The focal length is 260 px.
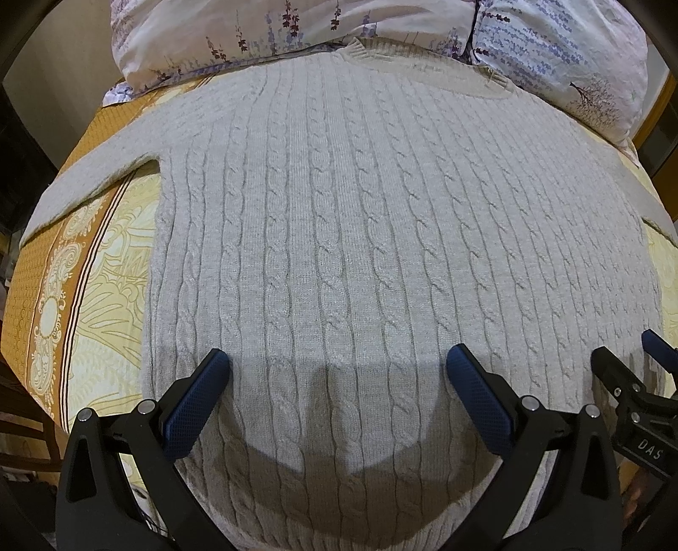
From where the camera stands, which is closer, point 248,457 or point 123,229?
point 248,457

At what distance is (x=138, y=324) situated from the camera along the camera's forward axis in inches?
4.59

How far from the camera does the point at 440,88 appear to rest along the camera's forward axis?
0.664 feet

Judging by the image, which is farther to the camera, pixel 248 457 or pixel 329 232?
pixel 329 232

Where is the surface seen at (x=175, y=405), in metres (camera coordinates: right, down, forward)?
(-0.052, 0.041, 0.065)

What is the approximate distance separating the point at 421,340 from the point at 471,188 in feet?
0.347

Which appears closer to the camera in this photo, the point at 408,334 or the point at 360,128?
the point at 408,334

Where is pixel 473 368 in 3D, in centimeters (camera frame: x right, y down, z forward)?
(5.1, 3.5, 8.5)

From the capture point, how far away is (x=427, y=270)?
0.416 ft

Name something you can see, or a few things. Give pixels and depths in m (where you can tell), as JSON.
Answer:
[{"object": "bed", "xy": [63, 321]}, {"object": "sweater", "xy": [360, 237], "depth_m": 0.133}]

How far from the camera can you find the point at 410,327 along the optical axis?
0.381 feet

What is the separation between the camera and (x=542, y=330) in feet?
0.370

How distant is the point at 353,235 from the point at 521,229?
0.366 feet

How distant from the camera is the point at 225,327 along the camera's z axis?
0.115 metres

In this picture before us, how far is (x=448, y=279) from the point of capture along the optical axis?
0.125 m

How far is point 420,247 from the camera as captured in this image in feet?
0.431

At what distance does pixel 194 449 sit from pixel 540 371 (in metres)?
0.182
